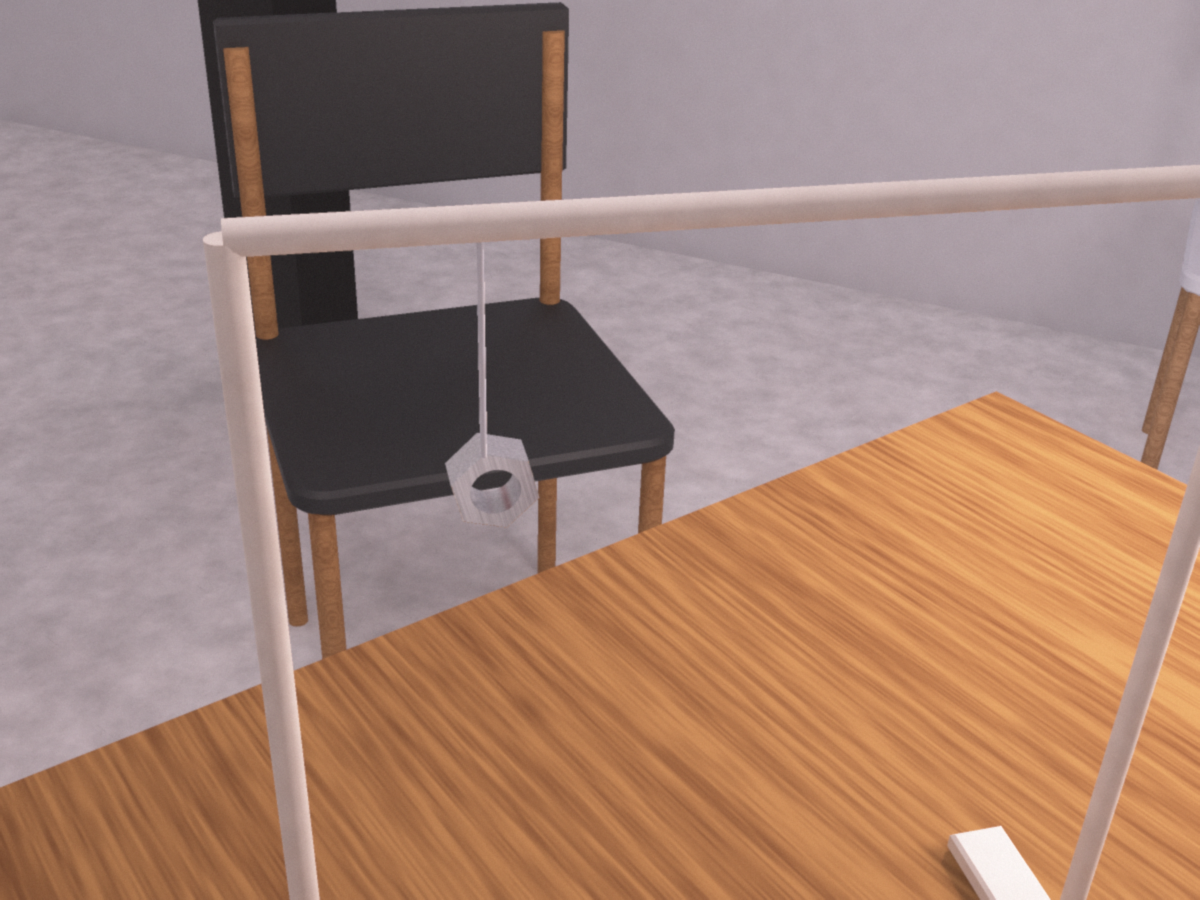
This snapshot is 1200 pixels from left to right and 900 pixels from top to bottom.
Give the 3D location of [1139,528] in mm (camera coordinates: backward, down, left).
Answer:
(-967, 58, -401)

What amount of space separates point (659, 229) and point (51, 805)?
1.692 ft

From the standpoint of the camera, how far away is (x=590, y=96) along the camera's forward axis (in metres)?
3.07

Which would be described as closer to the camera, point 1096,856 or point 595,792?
point 1096,856

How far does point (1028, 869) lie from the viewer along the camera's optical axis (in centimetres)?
66.6

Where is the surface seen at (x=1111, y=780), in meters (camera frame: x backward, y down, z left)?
(-0.560, 0.142, -0.220)

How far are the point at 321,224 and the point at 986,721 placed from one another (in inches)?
22.50

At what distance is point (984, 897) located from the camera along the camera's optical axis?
657 mm

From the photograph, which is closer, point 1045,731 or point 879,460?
point 1045,731

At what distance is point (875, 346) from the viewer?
274.7 cm

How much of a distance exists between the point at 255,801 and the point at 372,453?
73.5 centimetres

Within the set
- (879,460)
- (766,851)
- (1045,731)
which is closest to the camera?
(766,851)

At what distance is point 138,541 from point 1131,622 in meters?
1.60

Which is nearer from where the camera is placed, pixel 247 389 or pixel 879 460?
pixel 247 389

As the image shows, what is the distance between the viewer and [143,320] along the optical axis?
2.75 metres

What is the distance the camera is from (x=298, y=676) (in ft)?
2.61

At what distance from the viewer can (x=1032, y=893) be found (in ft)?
2.14

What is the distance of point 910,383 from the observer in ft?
8.55

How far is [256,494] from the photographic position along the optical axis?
1.271 feet

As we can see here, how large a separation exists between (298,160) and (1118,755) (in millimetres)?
1261

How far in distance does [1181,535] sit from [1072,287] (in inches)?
96.89

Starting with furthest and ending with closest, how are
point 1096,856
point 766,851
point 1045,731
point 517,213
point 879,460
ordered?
point 879,460
point 1045,731
point 766,851
point 1096,856
point 517,213

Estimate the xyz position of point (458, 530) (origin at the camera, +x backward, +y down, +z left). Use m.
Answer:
(-2.106, 0.130, 0.229)
